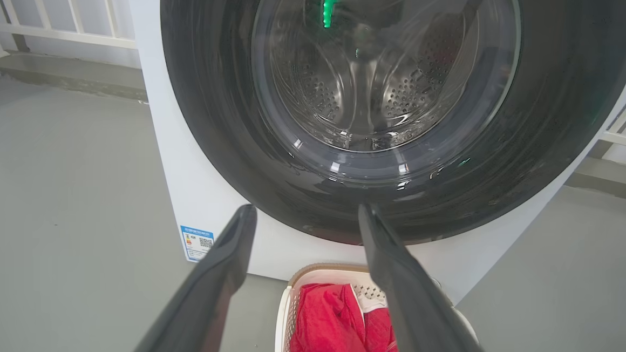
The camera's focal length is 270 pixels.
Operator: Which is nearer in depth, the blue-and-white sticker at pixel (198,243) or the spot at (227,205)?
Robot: The spot at (227,205) is nearer the lens.
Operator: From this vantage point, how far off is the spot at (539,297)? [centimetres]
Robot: I'd estimate 68.2 centimetres.
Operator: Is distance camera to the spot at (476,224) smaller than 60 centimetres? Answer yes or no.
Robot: Yes.
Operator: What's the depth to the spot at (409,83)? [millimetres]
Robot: It's 356 millimetres away.
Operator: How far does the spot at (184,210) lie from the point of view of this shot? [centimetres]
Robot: Looks like 51.5 centimetres.
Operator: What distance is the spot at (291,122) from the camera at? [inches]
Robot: About 15.8 inches from the camera.
